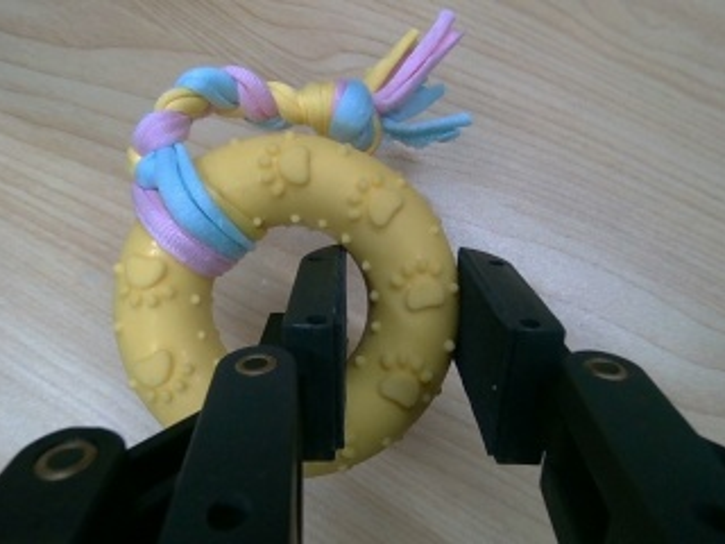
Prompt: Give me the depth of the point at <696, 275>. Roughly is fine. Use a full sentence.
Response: Along the camera's viewing axis, the point at <696, 275> is 16 centimeters out.

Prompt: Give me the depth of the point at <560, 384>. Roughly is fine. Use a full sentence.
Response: Along the camera's viewing axis, the point at <560, 384> is 7 centimeters out.

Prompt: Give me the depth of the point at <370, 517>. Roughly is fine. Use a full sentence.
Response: Along the camera's viewing axis, the point at <370, 517> is 14 centimeters out.

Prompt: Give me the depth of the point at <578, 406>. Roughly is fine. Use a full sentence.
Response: Along the camera's viewing axis, the point at <578, 406> is 7 centimeters out.

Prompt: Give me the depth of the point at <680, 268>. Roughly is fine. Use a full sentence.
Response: Along the camera's viewing axis, the point at <680, 268> is 16 centimeters out.

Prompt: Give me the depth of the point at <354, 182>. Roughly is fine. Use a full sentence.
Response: Along the camera's viewing axis, the point at <354, 182> is 9 centimeters out.

